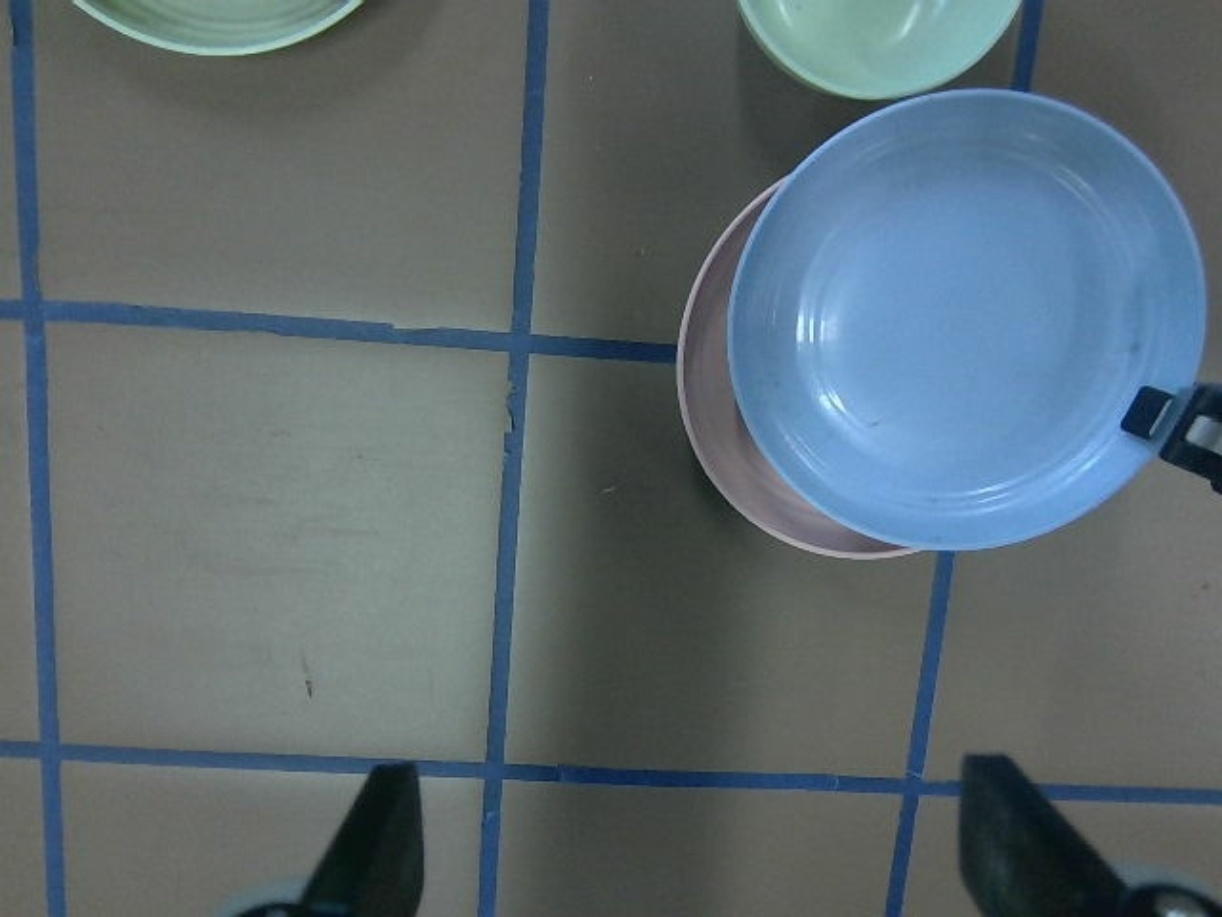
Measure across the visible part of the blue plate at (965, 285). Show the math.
Actual size ≈ 19.4 cm
Edge pixels: (966, 90), (966, 547)
Size in pixels = 547 − 90 = 457 px
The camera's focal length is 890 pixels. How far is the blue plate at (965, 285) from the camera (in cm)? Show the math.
Distance from the camera = focal length × actual size ÷ size in pixels = 890 × 19.4 ÷ 457 = 37.8 cm
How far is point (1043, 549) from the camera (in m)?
0.496
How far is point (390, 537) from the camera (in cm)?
47.5
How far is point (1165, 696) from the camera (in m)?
0.517
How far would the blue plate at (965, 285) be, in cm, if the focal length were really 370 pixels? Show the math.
Distance from the camera = focal length × actual size ÷ size in pixels = 370 × 19.4 ÷ 457 = 15.7 cm
